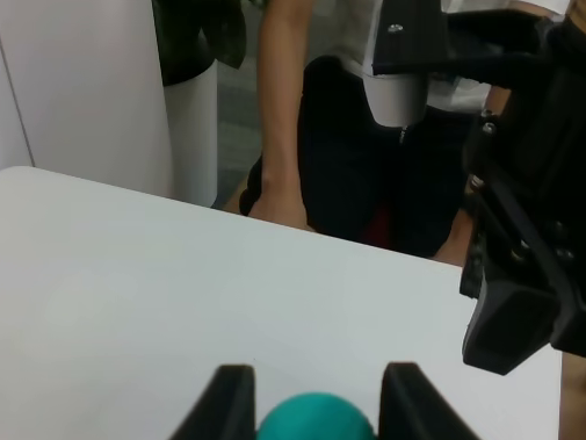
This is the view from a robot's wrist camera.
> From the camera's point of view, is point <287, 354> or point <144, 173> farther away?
point <144, 173>
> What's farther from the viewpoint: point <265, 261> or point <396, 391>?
point <265, 261>
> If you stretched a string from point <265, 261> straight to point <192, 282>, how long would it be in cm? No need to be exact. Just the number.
6
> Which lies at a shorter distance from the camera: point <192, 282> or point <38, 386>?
point <38, 386>
